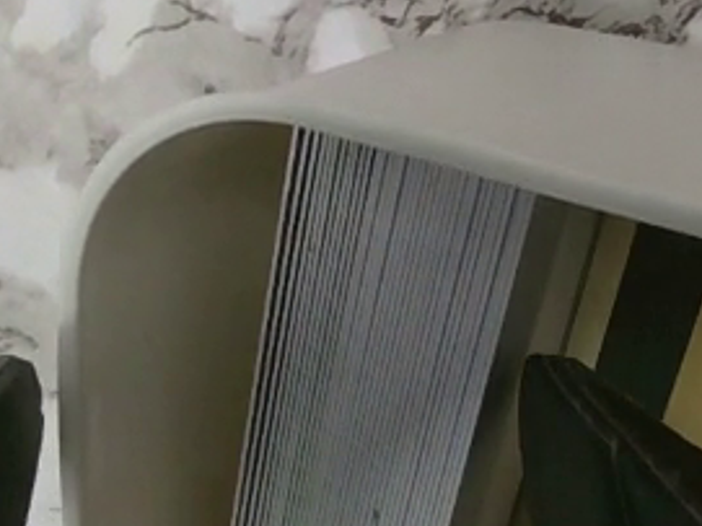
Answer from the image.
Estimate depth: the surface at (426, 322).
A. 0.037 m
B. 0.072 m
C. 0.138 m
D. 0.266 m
C
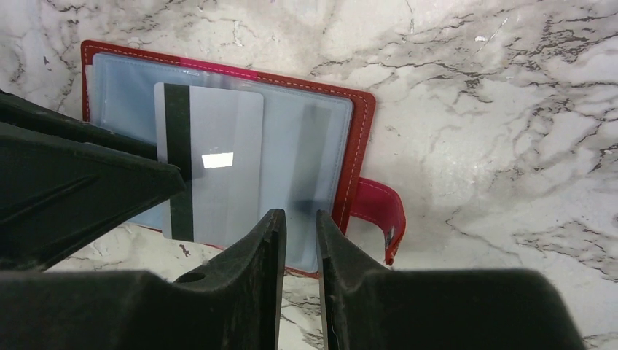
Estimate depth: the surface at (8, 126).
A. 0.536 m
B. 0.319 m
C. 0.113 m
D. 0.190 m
C
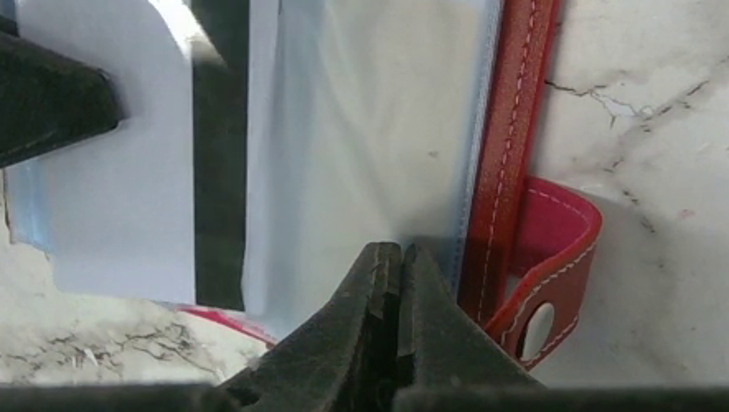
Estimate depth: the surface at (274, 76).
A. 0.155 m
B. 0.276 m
A
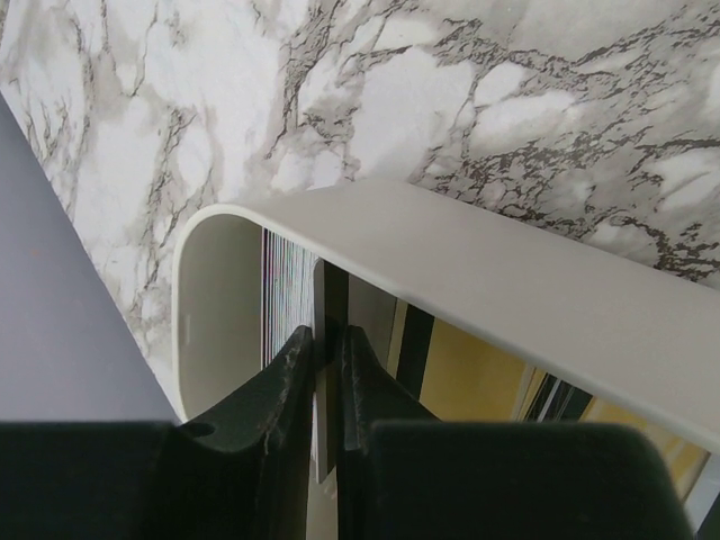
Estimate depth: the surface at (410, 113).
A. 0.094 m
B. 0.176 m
B
